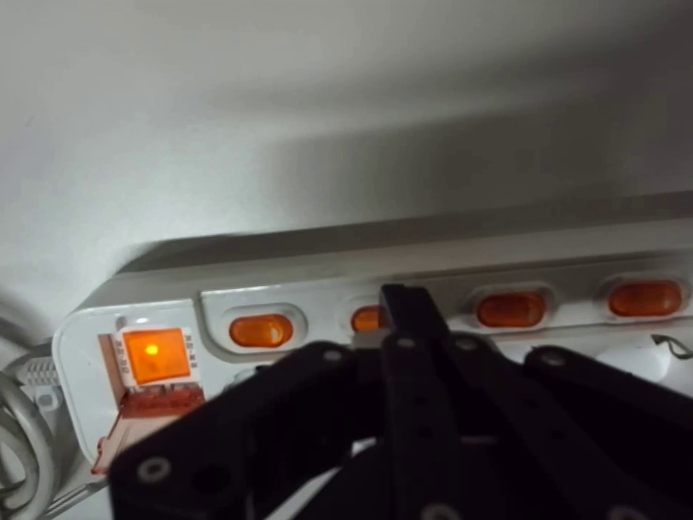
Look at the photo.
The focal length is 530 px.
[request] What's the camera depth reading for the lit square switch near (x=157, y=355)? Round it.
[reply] ~19 cm.
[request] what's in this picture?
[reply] A white power strip with orange switches on a pale surface, with a black gripper in front of it.
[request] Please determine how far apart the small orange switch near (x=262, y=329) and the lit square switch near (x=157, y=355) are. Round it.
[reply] ~4 cm.
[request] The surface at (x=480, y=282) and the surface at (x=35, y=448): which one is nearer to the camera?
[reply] The surface at (x=480, y=282).
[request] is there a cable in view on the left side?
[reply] Yes, a coiled one.
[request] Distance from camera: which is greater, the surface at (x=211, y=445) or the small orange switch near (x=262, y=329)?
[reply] The small orange switch near (x=262, y=329).
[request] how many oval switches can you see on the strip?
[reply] Four.
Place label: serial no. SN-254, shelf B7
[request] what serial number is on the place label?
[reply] SN-254
